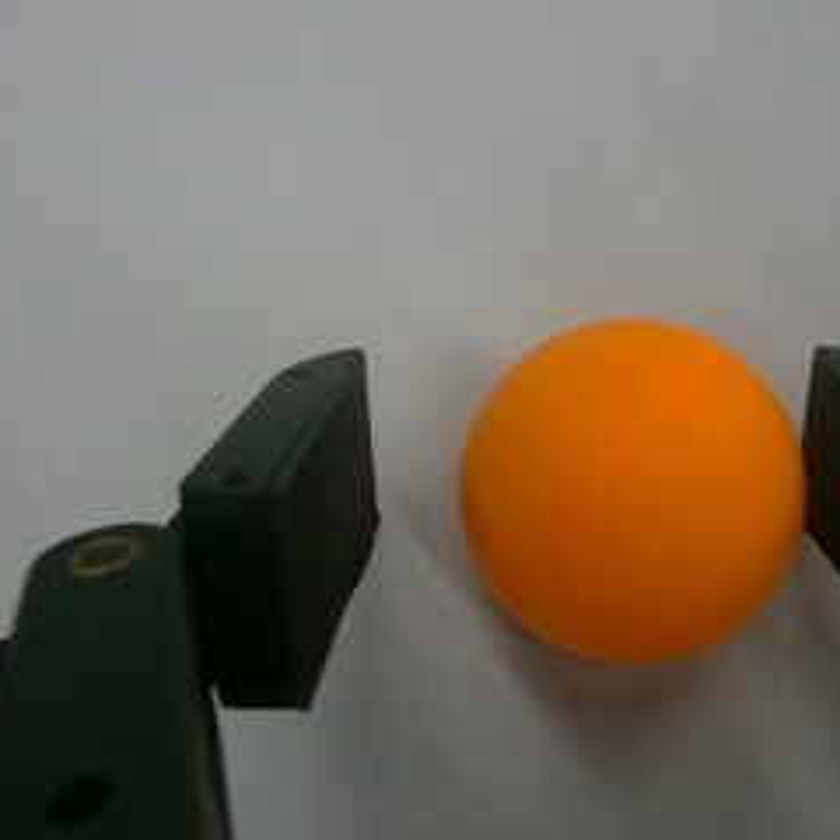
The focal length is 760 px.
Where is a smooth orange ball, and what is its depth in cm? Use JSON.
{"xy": [631, 495], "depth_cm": 7.4}
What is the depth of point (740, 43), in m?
0.129
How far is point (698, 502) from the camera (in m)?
0.075
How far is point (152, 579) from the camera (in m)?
0.061
